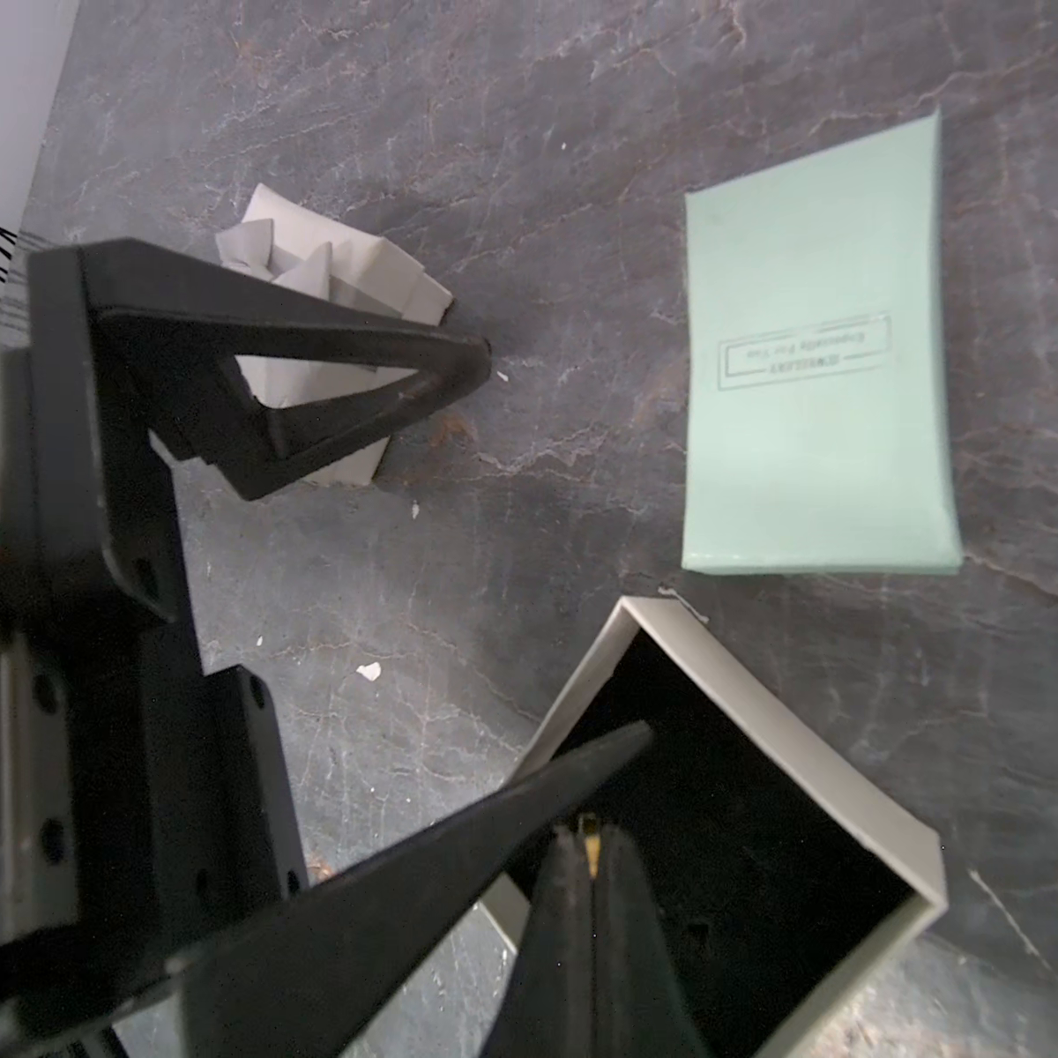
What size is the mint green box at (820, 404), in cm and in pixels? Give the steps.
Actual span ≈ 7.9 cm
Edge pixels: (820, 152), (821, 570)
Span in the image = √((821 − 820)² + (570 − 152)²) = 418 px
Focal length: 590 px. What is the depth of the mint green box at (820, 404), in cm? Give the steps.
Distance from the camera = focal length × actual span ÷ span in the image = 590 × 7.9 ÷ 418 = 11.2 cm
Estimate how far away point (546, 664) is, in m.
0.171
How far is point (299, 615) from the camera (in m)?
0.227
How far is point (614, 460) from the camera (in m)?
0.169
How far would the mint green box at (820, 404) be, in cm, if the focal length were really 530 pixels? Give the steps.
Distance from the camera = focal length × actual span ÷ span in the image = 530 × 7.9 ÷ 418 = 10.0 cm
